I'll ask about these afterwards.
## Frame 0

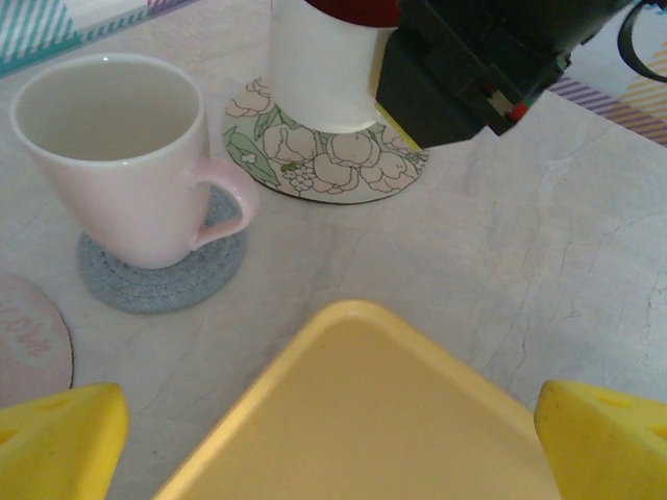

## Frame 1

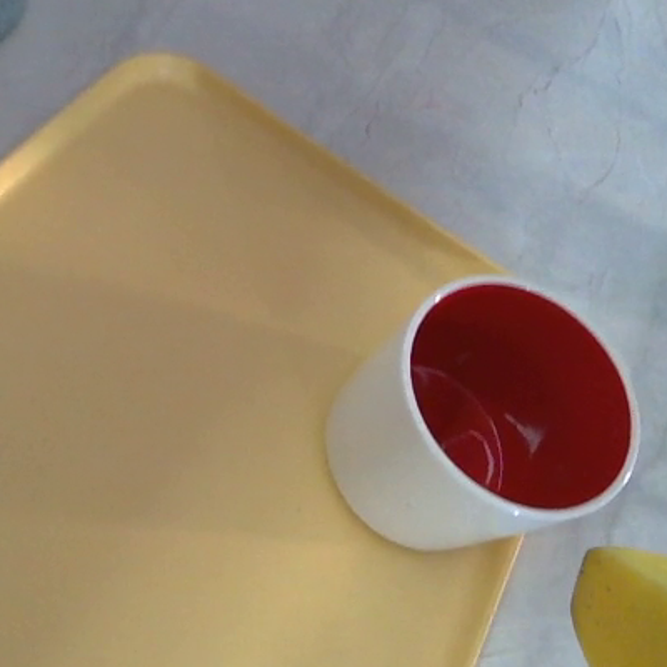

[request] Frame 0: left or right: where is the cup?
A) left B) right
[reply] A
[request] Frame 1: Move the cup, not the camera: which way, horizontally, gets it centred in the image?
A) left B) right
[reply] A
